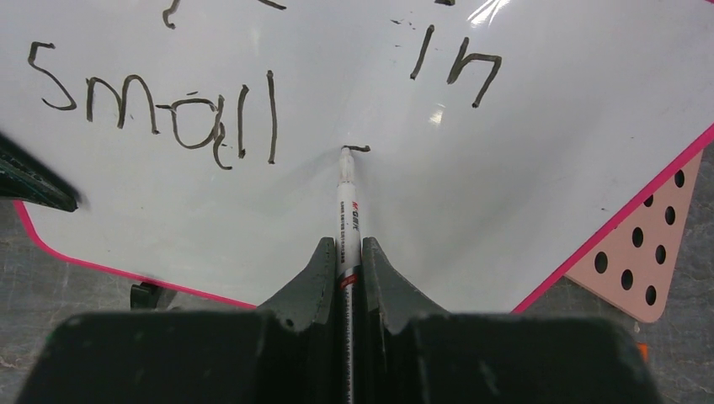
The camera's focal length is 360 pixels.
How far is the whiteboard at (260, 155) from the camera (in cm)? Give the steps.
Actual size: about 34.5 cm
Edges: (32, 155), (678, 155)
Size in the image = 678 - 32 = 646 px
Depth = focal length * actual size / size in the image = 360 * 34.5 / 646 = 19.2 cm
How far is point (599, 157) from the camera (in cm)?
17.7
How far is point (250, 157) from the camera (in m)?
0.196
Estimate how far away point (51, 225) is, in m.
0.249
